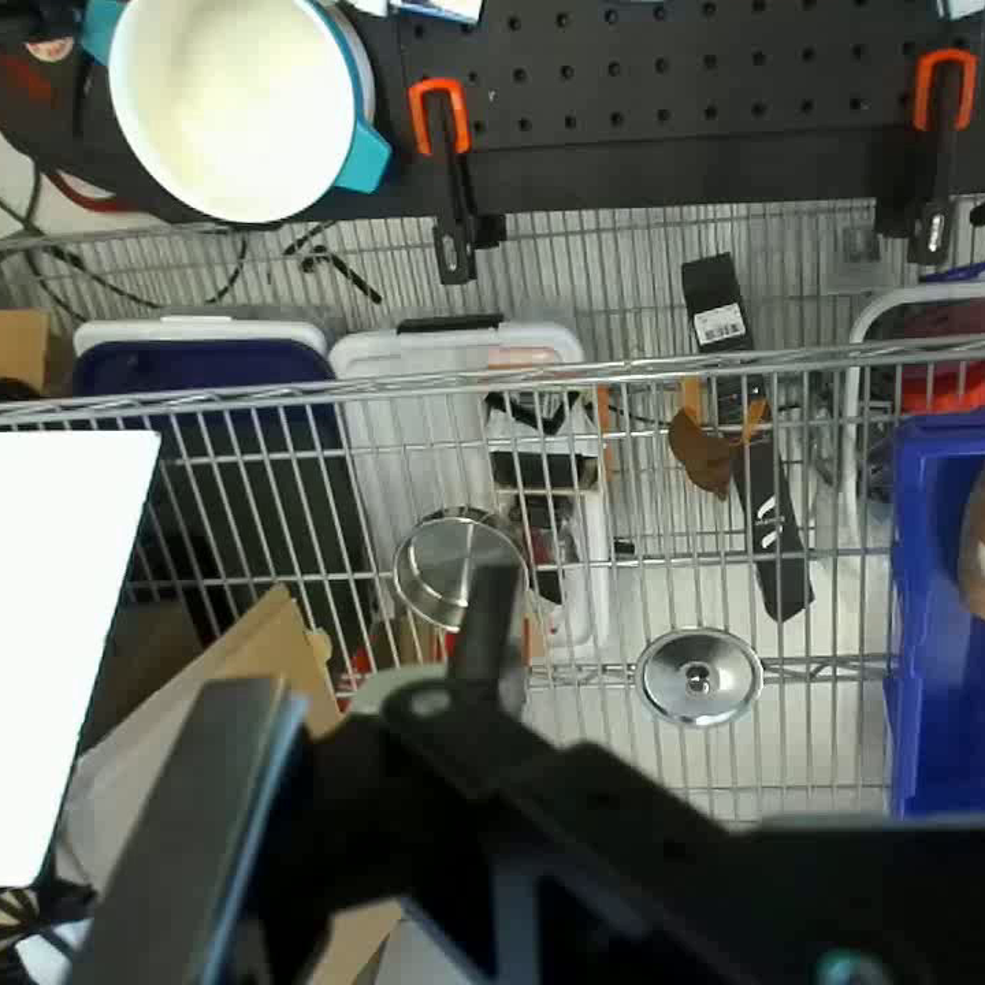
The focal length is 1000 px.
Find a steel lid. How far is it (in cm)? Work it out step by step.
Location: (702, 672)
Edges: (638, 677), (761, 677)
Apparent span = 761 - 638 = 123 px
Real span ≈ 9.2 cm
Depth = focal length * real span / apparent span = 1000 * 9.2 / 123 = 74.8 cm
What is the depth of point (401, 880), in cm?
11.6
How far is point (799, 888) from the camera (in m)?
0.078
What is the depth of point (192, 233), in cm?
141.4
